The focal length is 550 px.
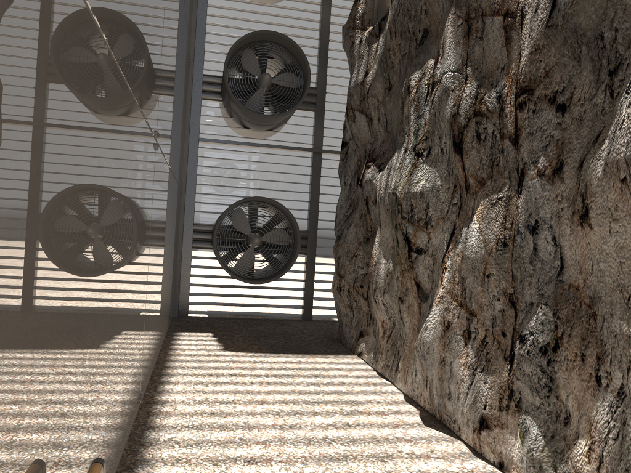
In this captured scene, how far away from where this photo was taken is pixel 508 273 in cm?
439

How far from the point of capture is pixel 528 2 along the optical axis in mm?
4276

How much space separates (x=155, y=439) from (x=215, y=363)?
109 inches

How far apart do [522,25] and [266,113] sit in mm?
7665

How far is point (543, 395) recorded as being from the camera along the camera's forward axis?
12.8 feet

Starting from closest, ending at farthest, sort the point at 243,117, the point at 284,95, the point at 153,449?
the point at 153,449 → the point at 243,117 → the point at 284,95

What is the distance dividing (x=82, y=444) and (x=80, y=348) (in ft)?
1.66

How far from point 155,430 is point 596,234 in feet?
12.3

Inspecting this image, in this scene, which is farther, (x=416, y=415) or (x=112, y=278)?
(x=416, y=415)

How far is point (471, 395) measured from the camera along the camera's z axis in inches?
185

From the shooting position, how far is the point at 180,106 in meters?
8.53

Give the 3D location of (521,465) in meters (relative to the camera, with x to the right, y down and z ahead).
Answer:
(1.50, 1.67, 3.99)

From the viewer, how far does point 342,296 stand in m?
8.77

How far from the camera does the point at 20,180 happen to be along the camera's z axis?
1395 millimetres

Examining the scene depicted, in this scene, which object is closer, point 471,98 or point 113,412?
point 113,412

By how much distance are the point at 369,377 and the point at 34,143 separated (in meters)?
6.03

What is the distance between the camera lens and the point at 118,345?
3334 millimetres

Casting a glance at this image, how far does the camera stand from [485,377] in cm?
457

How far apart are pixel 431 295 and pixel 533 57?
2.65 meters

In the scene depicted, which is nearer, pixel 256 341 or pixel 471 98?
pixel 471 98

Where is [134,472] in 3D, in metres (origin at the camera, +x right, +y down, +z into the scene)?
(-1.28, 1.67, 3.86)

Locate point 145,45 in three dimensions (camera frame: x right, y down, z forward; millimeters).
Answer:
(-1172, -1317, 3773)

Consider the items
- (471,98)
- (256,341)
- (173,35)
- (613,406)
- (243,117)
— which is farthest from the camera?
(243,117)
